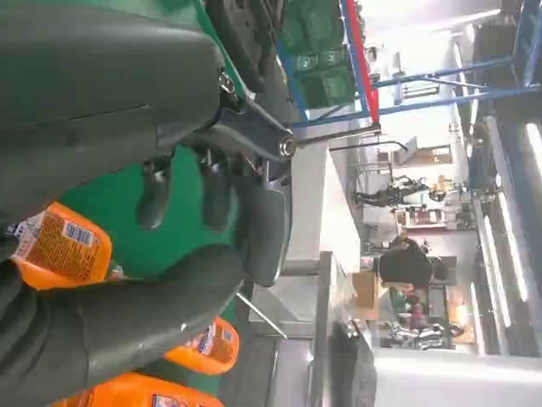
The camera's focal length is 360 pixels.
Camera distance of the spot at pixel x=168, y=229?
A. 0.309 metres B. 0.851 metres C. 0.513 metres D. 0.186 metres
C

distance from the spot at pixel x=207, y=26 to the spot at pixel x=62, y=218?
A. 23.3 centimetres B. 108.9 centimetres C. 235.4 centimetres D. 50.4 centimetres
D

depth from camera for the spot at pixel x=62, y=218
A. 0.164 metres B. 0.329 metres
B

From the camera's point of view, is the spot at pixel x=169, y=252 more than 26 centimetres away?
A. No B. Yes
B

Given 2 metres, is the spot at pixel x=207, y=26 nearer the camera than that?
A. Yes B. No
A

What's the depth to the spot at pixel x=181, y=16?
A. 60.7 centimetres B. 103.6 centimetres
A

